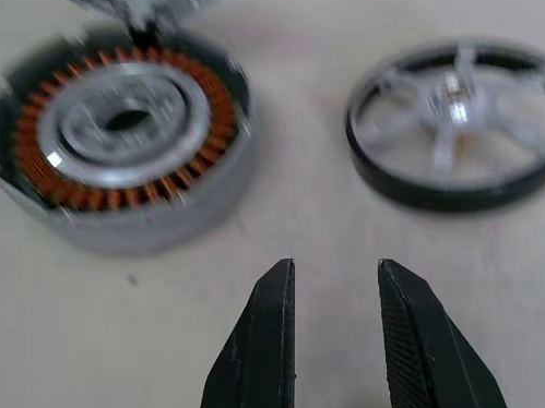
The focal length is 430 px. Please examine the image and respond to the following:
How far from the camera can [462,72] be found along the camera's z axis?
0.17 m

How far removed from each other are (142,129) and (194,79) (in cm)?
3.1

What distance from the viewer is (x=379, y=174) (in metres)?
0.15

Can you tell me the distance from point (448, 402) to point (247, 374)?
0.03 metres

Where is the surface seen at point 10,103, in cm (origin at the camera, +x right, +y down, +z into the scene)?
(-9.6, -3.7, 16.2)

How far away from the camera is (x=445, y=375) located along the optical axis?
2.50 inches

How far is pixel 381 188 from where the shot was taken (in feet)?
0.52

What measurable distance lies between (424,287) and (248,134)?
0.10 meters

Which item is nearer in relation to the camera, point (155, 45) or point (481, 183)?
point (481, 183)

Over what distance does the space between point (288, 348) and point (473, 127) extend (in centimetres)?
12.7

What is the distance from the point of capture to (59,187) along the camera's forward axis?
14.5 cm

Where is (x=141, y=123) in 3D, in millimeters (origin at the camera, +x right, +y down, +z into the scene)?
(-48, -30, 162)

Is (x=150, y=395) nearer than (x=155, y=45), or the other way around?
(x=150, y=395)

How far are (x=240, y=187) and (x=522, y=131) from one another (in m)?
0.11

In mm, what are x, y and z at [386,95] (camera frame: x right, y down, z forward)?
(50, -48, 189)

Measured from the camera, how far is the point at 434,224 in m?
0.16

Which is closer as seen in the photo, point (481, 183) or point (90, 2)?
point (481, 183)

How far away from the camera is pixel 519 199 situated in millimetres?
155

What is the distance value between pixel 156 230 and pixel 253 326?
0.283ft

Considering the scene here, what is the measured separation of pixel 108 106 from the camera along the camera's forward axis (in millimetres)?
167

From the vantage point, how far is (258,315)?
7.6 centimetres
